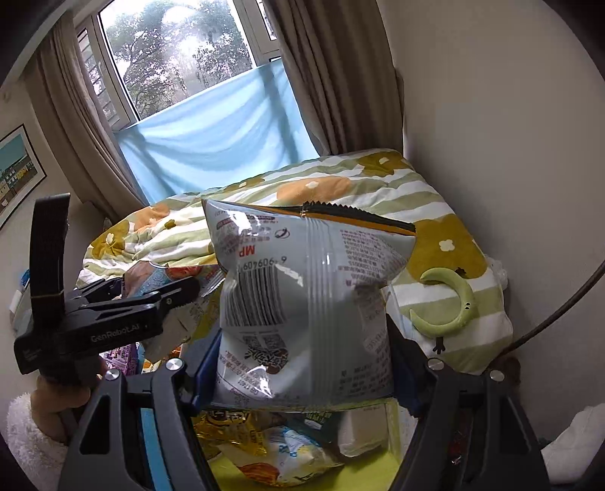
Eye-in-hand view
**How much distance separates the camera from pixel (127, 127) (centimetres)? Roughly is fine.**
99 cm, roughly.

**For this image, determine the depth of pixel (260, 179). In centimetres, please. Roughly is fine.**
Looks like 112 cm.

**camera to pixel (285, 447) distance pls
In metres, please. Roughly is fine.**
About 0.17 m from the camera.

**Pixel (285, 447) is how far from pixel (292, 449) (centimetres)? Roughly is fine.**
It comes to 2 cm.

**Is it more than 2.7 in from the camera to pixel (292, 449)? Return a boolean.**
true

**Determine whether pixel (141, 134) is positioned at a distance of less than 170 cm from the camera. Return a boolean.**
true

